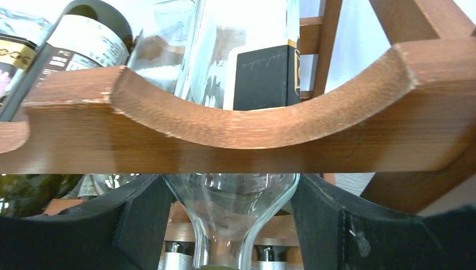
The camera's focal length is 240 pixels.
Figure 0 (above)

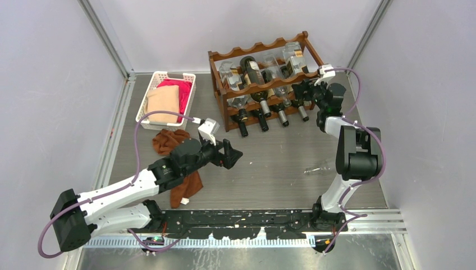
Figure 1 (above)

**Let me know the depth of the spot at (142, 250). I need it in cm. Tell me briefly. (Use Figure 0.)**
Somewhere near 9.9 centimetres.

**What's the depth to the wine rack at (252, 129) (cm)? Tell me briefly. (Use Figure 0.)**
Depth: 7.2 centimetres.

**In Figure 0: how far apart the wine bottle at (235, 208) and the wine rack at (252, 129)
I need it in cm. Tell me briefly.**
4.7 centimetres

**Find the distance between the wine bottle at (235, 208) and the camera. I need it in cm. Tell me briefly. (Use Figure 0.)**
Looks like 10.5 centimetres.

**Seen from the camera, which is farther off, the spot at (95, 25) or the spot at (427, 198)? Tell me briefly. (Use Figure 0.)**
The spot at (95, 25).

